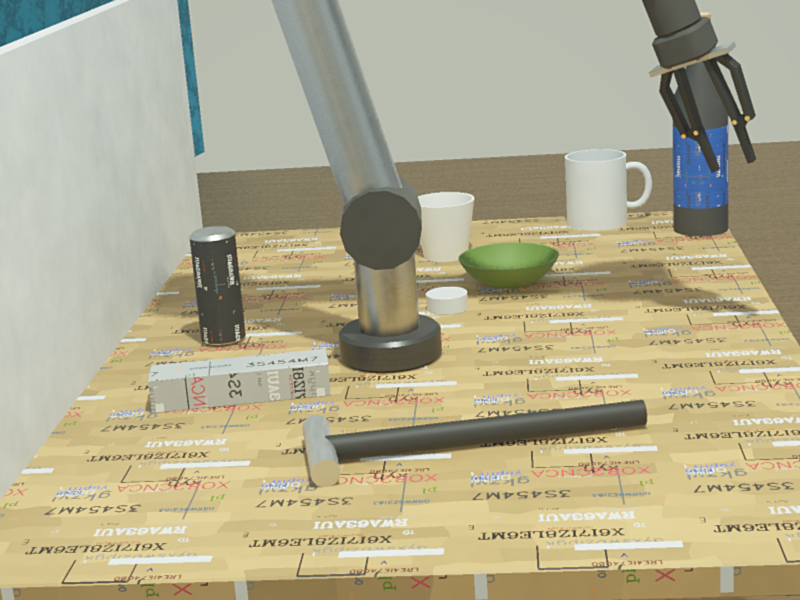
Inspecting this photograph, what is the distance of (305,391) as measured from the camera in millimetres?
1498

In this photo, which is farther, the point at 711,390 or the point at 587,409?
the point at 711,390

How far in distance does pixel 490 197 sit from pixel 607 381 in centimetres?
409.3

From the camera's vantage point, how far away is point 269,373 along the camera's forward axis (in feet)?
4.883

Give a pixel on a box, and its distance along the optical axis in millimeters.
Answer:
(239,380), 1487 millimeters

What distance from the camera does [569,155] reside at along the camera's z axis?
6.871 ft

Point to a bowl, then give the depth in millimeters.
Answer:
(509, 260), 1891 millimeters

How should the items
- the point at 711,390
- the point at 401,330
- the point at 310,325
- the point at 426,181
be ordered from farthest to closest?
the point at 426,181
the point at 310,325
the point at 401,330
the point at 711,390

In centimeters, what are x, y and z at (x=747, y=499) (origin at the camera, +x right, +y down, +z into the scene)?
(29.2, 16.7, 120.5)

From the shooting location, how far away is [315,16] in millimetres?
1462

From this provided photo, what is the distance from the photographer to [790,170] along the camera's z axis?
18.505 ft

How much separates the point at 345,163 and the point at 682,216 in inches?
26.25

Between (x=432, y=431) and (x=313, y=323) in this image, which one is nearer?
(x=432, y=431)

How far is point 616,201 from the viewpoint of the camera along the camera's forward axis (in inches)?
80.96

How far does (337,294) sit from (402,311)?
0.985ft

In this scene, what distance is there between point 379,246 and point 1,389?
0.421m

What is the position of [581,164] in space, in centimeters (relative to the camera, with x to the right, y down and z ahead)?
(25.8, -19.3, 204.1)

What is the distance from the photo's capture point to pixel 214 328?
1.668 metres

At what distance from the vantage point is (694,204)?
198.3cm
